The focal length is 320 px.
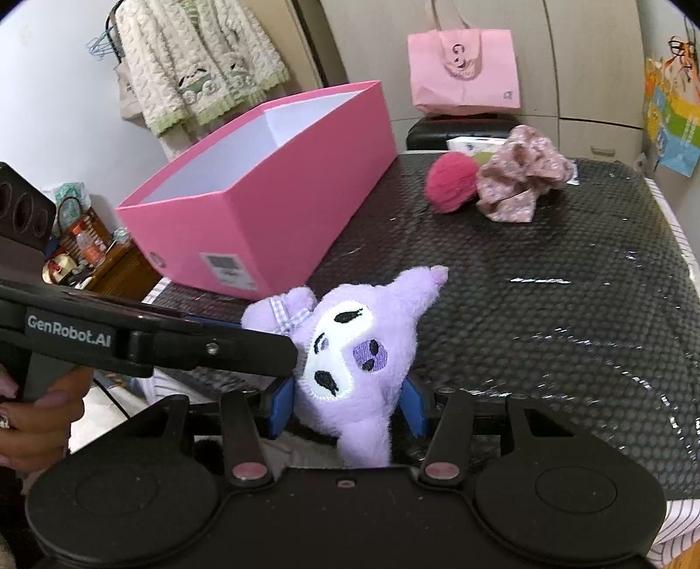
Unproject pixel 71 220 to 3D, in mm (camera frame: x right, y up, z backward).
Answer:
(-1117, 344, -948)

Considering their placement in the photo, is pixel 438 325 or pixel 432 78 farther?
pixel 432 78

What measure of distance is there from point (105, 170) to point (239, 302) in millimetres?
1434

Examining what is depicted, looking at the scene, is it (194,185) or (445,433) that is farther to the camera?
(194,185)

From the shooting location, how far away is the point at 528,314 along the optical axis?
0.192 meters

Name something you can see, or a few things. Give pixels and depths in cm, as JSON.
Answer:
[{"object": "table", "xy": [568, 284], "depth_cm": 19.6}, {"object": "crumpled floral fabric bow", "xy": [520, 179], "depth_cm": 23.3}, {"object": "purple plush", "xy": [350, 350], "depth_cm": 13.3}, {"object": "pink box", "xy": [271, 193], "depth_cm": 22.0}, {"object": "fuzzy magenta pom-pom", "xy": [451, 183], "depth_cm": 27.0}]

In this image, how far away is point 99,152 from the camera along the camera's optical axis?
3.438 feet

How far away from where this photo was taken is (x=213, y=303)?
29.7 cm

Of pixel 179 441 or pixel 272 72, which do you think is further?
pixel 272 72

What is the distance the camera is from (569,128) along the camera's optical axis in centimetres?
77.8

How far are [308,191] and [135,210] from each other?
0.544ft

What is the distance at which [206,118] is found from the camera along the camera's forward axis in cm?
87.3

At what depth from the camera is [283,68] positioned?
962mm

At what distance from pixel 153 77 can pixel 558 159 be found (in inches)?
41.55

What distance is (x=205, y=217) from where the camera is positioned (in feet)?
0.694

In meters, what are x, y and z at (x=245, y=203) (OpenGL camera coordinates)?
(-0.066, 0.067, -0.202)

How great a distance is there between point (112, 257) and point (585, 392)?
4.241ft

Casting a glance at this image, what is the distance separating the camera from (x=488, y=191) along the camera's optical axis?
9.76 inches
